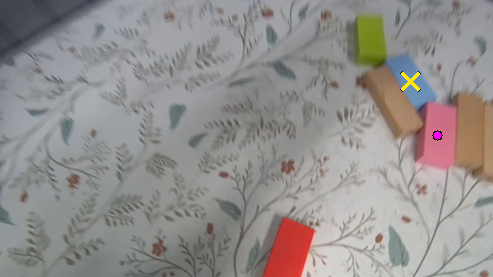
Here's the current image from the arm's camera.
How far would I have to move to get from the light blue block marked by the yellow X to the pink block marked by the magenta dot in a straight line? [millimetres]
62 millimetres
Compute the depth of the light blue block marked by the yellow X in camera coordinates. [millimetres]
270 millimetres
